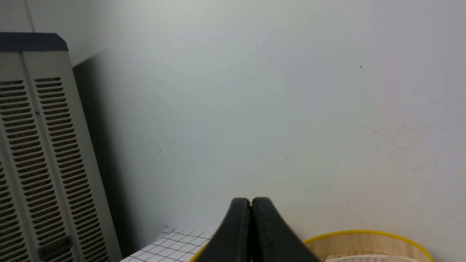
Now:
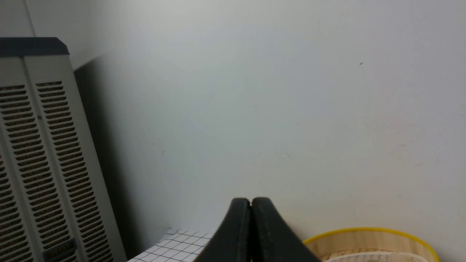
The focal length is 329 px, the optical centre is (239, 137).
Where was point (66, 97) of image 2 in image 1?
[65, 94]
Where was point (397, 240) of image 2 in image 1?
[393, 243]
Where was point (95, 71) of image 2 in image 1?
[94, 68]
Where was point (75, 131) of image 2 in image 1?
[72, 127]
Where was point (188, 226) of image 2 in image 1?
[184, 225]
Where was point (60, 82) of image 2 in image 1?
[59, 78]
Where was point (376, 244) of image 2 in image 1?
[372, 247]
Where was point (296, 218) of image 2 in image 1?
[293, 220]
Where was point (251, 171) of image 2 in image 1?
[249, 172]
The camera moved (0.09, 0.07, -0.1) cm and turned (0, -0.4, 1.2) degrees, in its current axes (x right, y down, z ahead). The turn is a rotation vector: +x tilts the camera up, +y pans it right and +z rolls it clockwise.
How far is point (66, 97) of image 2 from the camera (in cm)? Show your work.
In image 1: (65, 94)
Lens distortion: small
Without the rotation = (65, 94) rotated by (0, 0.4, -1.2) degrees = (67, 98)
Shift in x = 67 - 66 = 1 px, too small to triangulate
Depth ≈ 97.2 cm
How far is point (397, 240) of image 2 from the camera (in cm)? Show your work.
In image 1: (393, 243)
Lens distortion: small
Without the rotation = (393, 243) rotated by (0, 0.4, -1.2) degrees = (398, 240)
Shift in x = 398 - 397 = 1 px, too small to triangulate
Depth ≈ 62.4 cm
